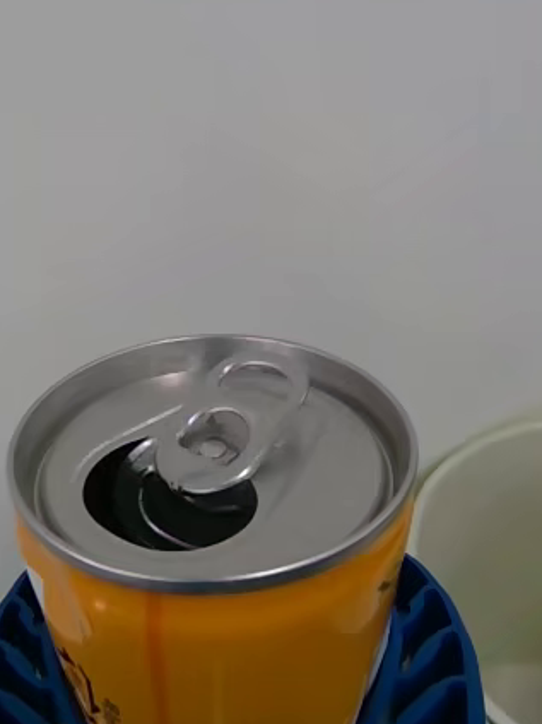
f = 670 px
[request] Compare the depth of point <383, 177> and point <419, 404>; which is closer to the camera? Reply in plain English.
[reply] Between point <383, 177> and point <419, 404>, the one that comes first in depth is point <383, 177>.
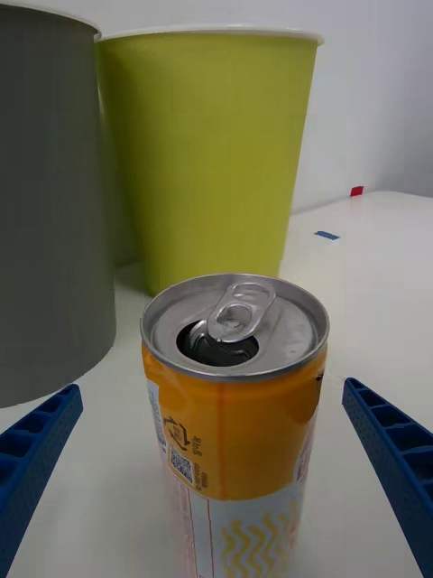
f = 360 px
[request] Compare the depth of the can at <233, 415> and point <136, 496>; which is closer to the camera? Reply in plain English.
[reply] Between the can at <233, 415> and point <136, 496>, the one that comes first in depth is the can at <233, 415>.
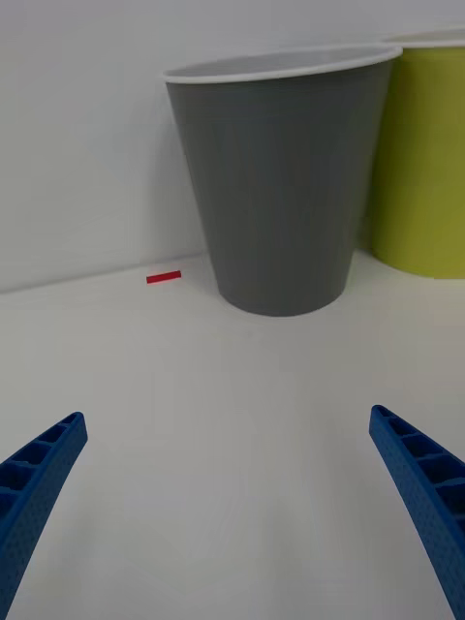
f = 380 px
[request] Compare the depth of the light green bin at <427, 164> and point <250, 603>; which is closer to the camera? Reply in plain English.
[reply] Between the light green bin at <427, 164> and point <250, 603>, the one that comes first in depth is point <250, 603>.
